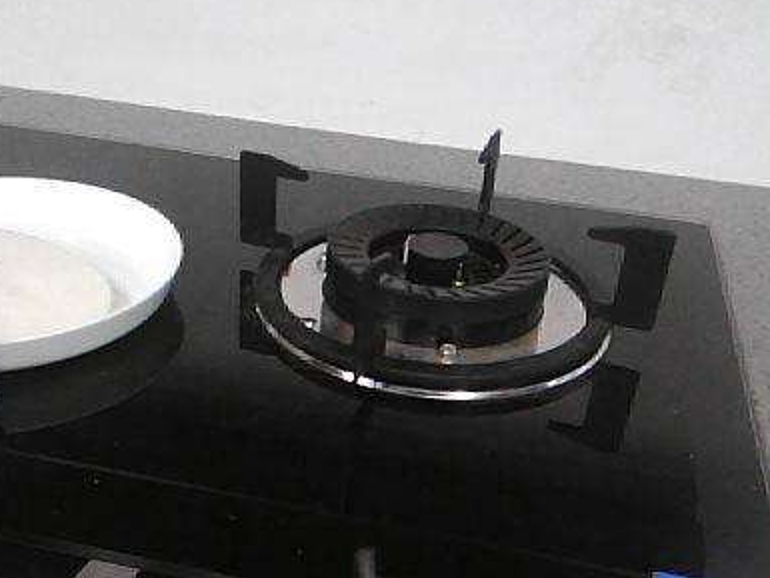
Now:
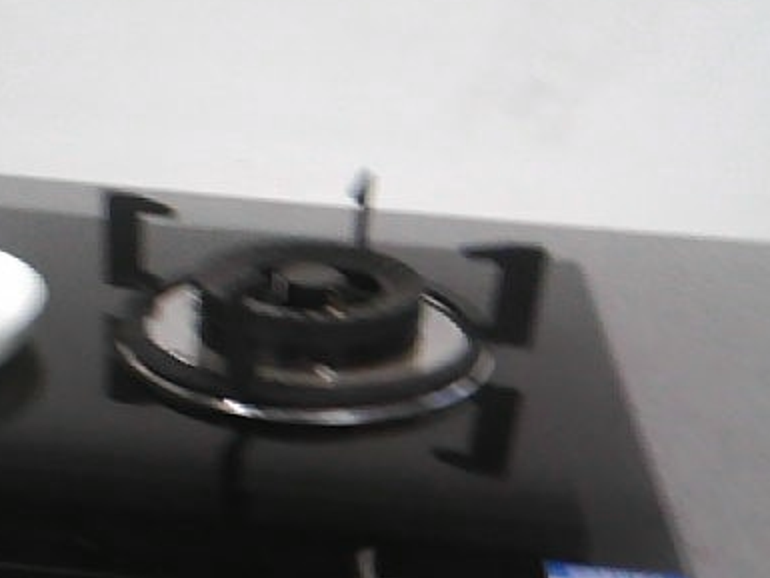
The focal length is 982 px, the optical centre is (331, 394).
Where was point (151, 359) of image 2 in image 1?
[283, 324]
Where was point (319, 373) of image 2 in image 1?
[442, 349]
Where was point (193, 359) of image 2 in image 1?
[322, 326]
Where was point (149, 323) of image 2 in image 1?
[283, 286]
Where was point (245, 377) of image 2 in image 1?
[371, 351]
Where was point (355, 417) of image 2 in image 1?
[473, 393]
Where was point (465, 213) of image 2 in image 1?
[596, 162]
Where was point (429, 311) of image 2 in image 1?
[553, 282]
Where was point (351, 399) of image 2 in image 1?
[470, 376]
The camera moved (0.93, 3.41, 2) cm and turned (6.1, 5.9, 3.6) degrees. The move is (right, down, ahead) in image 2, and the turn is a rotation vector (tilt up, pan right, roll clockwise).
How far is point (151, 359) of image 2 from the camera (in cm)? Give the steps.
Match in image 1: (283, 324)
Lens distortion: small
Without the rotation = (283, 324) rotated by (-6.1, -5.9, -3.6) degrees = (180, 435)
Parallax in y = 435 - 359 = 76 px
Pixels from centre = 435 - 394 = 41 px
Depth = (focal length * move down - pixels from centre * move ahead) / parallax = (982 * 3.41 - 41 * 2) / 76 = (3348.62 - 82) / 76 = 3266.62 / 76 = 43.0 cm
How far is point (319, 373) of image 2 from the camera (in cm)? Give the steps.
Match in image 1: (442, 349)
Lens distortion: small
Without the rotation = (442, 349) rotated by (-6.1, -5.9, -3.6) degrees = (341, 450)
Parallax in y = 450 - 373 = 77 px
Pixels from centre = 450 - 394 = 56 px
Depth = (focal length * move down - pixels from centre * move ahead) / parallax = (982 * 3.41 - 56 * 2) / 77 = (3348.62 - 112) / 77 = 3236.62 / 77 = 42.0 cm
